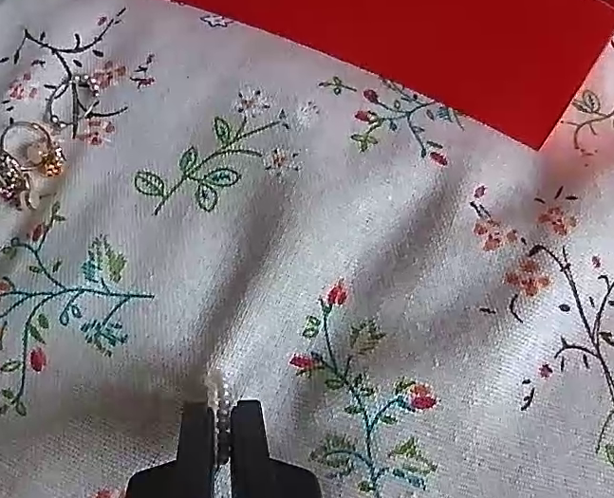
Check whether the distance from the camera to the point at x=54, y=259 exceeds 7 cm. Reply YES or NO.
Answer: YES
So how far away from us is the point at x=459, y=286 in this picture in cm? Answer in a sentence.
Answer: The point at x=459, y=286 sits about 14 cm away.
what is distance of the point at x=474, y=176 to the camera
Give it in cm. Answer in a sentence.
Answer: I'd estimate 16 cm.
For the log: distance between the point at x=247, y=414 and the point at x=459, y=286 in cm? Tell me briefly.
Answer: Somewhere around 6 cm.
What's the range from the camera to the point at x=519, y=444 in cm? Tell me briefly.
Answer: About 12 cm.
